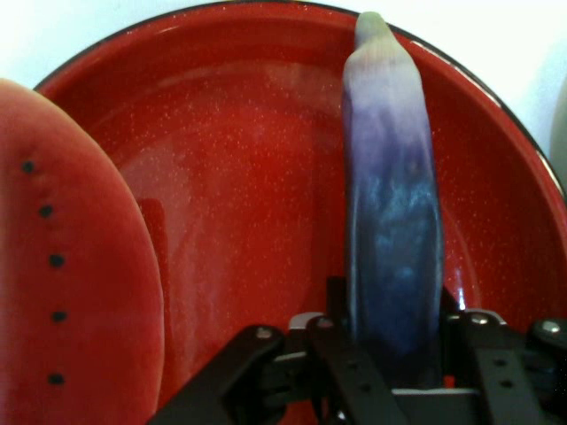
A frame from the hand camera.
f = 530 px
1. Estimate the depth separation of the point at x=464, y=226 relative to the point at x=4, y=270.
Around 6.8 centimetres.
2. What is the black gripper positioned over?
the red dish
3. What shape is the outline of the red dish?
The red dish has a round outline.
4. Pick the nearer of the red plate near x=240, y=177 and the watermelon slice near x=71, y=265.
The watermelon slice.
5. Which is at a greater distance from the camera, the point at x=120, y=213 or the point at x=8, y=365?
The point at x=120, y=213.
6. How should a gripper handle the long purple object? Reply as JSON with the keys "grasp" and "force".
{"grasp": "close the fingers on its two long sides, around the middle", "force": "gentle but firm enough that it doesn't slip"}
